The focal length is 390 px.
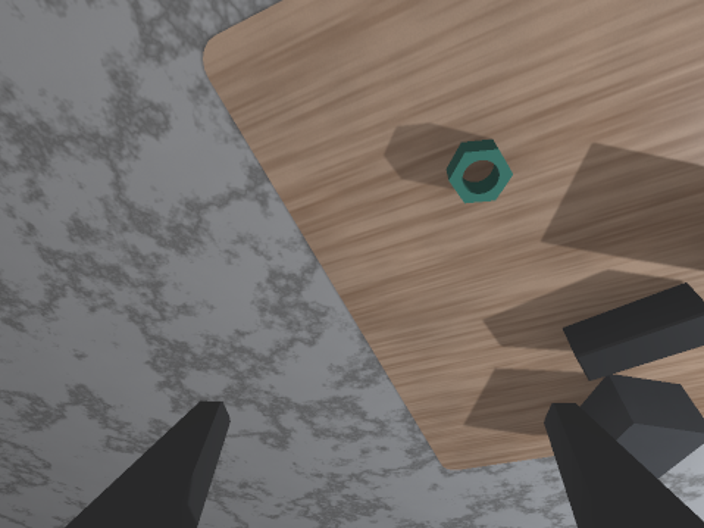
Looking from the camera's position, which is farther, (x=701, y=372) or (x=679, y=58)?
(x=701, y=372)

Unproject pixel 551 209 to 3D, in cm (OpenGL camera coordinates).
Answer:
(10.6, 2.9, -19.9)

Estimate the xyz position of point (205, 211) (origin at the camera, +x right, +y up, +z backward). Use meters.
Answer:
(-0.080, 0.029, -0.223)

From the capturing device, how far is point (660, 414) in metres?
0.25

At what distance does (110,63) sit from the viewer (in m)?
0.18

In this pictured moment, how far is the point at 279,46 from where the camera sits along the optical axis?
0.17m

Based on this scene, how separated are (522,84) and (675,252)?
13.4 centimetres

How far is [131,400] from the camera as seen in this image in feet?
1.13

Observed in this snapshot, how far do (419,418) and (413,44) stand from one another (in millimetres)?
274

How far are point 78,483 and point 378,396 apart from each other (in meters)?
0.37

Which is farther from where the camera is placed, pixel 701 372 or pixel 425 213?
pixel 701 372

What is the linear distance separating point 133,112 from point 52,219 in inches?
3.64

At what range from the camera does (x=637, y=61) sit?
0.16 meters

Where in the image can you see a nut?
(484, 186)

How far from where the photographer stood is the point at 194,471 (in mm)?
103

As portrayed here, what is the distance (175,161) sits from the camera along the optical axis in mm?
206

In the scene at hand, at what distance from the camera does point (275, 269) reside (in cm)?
24.3

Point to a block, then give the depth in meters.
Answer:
(643, 331), 0.212 meters
